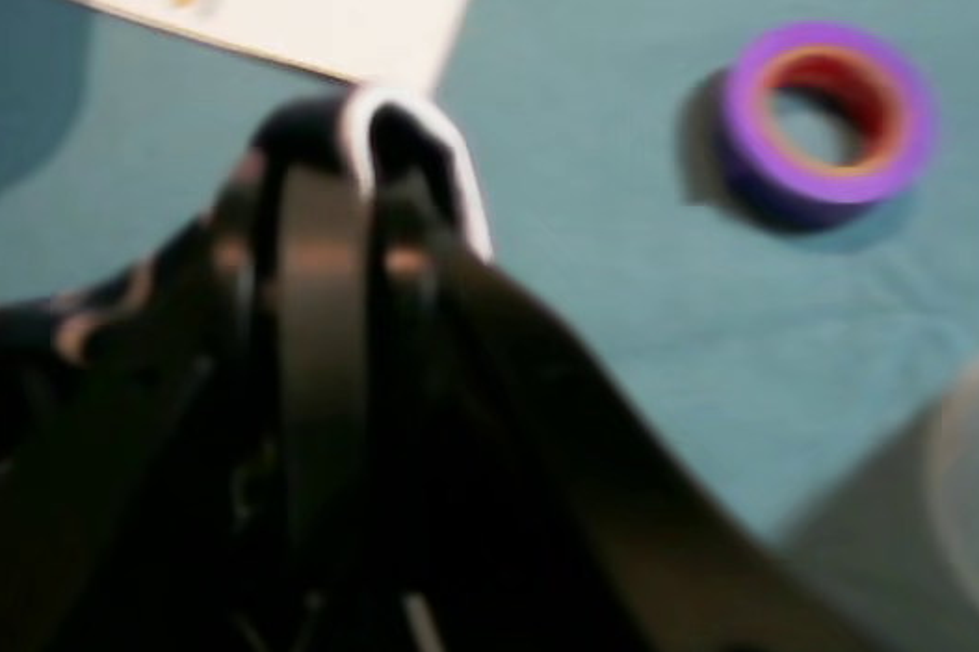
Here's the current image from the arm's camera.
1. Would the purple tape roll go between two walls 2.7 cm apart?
No.
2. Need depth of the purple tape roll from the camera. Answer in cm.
25.3 cm.
